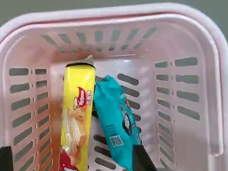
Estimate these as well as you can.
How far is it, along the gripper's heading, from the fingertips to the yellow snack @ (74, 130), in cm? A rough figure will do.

Something like 6 centimetres.

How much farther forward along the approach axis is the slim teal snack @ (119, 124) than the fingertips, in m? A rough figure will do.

Something like 0.10 metres.

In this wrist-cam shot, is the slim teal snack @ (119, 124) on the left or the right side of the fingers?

Right, no doubt.

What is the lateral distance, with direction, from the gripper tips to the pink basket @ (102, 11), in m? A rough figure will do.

I'd say 0.02 metres to the right.

